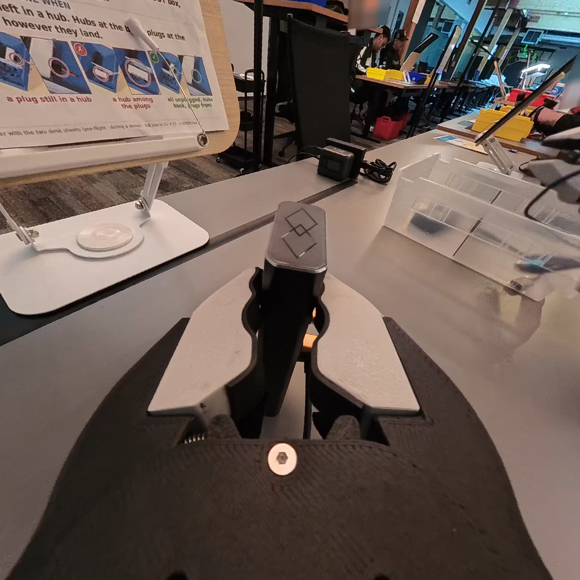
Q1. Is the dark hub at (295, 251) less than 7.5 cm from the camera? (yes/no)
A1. no

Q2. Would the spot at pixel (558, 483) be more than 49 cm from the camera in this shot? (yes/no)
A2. no

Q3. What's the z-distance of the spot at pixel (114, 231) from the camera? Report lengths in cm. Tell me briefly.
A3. Estimated at 33.0 cm.

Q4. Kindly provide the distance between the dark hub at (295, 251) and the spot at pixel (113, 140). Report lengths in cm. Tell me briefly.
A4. The distance is about 22.1 cm.

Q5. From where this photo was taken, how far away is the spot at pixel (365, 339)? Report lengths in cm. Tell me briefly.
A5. Depth: 8.3 cm.

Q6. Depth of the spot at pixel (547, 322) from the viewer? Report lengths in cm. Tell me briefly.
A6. The camera is 33.9 cm from the spot at pixel (547, 322).

